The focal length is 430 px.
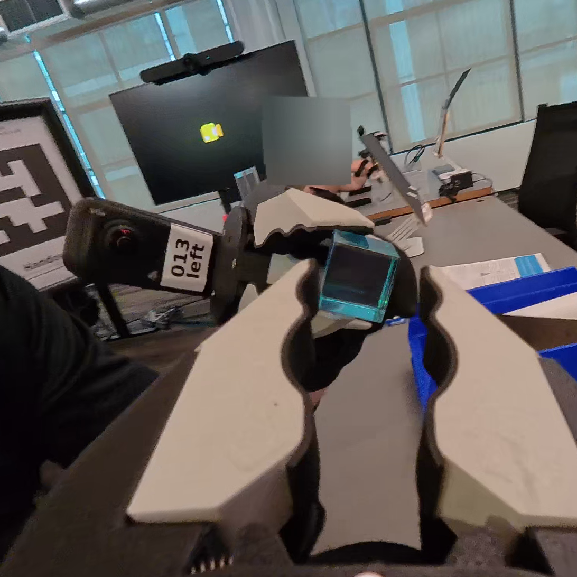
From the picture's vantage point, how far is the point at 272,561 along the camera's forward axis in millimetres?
56

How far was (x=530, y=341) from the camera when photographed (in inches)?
19.47

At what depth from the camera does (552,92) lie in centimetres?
438.3

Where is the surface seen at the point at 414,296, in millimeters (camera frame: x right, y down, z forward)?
(54, 4, 174)

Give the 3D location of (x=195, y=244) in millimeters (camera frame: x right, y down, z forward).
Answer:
(-56, -27, 291)

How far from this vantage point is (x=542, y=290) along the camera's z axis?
1.865 feet

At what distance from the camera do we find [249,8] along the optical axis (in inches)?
181.83

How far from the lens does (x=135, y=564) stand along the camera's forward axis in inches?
2.34

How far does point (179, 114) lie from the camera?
13.025ft

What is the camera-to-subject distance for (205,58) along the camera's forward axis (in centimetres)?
363.3

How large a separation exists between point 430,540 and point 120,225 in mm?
346

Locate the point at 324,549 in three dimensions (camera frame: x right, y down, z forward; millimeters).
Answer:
(36, 246, 387)

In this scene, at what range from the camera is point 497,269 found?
945 millimetres
